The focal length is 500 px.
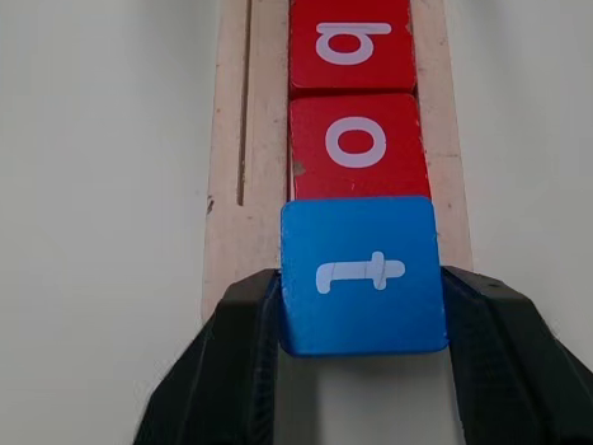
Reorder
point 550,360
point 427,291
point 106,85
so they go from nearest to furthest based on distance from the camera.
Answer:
point 550,360 → point 427,291 → point 106,85

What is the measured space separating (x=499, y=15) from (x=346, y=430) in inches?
4.53

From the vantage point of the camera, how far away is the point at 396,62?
0.118 meters

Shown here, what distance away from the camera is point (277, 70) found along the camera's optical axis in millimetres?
123

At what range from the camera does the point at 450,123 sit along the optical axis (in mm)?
119

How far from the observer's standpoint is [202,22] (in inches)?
5.38

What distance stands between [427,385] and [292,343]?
0.036 meters

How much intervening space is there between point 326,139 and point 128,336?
61 mm

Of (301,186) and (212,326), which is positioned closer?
(212,326)

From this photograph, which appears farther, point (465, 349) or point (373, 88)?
point (373, 88)

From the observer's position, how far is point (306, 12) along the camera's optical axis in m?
0.123

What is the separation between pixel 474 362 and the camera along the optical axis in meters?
0.077

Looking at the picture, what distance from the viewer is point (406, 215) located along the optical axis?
0.309 ft

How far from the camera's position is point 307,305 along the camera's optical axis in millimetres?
89

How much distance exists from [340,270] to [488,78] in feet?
0.242

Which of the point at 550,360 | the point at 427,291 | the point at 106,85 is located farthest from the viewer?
the point at 106,85

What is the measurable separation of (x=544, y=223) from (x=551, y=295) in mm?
18

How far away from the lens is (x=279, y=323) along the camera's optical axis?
0.287 feet

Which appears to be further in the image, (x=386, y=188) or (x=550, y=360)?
(x=386, y=188)

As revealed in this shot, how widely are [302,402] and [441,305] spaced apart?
37 millimetres

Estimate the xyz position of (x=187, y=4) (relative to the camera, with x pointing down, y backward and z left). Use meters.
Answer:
(-0.060, -0.139, 0.030)

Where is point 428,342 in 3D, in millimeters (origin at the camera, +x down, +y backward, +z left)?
(21, -86, -23)

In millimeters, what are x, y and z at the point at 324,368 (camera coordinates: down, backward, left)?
(31, -106, -6)
